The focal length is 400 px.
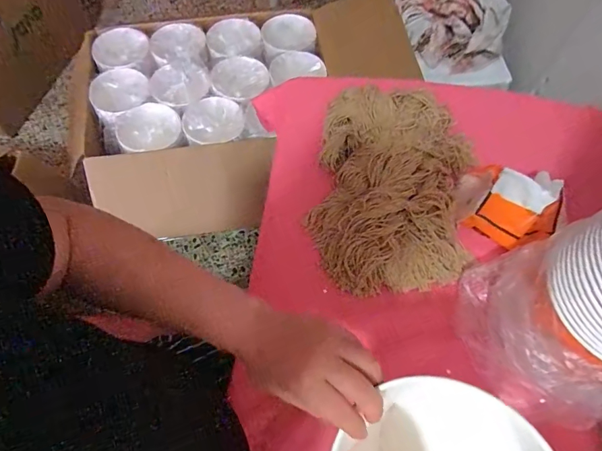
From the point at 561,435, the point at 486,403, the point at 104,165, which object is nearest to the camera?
the point at 486,403

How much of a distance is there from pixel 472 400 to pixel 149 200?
0.867 metres

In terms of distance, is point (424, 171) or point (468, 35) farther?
point (468, 35)

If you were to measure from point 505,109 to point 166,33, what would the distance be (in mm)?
883

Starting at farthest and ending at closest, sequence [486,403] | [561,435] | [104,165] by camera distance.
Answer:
1. [104,165]
2. [561,435]
3. [486,403]

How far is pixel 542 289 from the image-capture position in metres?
0.434

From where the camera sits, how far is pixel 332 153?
618 mm

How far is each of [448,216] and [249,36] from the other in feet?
2.851

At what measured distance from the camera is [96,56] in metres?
1.042

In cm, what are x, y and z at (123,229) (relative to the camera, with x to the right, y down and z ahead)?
(-16.1, 0.3, 35.4)

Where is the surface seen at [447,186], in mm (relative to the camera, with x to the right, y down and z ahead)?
(202, -54, 564)

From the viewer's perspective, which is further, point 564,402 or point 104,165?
point 104,165

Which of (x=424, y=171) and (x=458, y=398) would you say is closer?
(x=458, y=398)

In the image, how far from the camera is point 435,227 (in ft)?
1.801

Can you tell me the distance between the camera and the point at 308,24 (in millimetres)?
1135

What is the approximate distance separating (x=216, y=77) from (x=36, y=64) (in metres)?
0.719

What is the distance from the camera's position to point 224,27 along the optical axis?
114.5 centimetres

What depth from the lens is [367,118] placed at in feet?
1.920

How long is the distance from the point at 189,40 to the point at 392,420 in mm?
1037

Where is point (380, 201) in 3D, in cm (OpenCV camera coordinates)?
(10.4, -3.2, 53.4)

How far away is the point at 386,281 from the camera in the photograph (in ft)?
1.804

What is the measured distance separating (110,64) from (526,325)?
1.112 metres

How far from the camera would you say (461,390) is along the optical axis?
0.409 metres
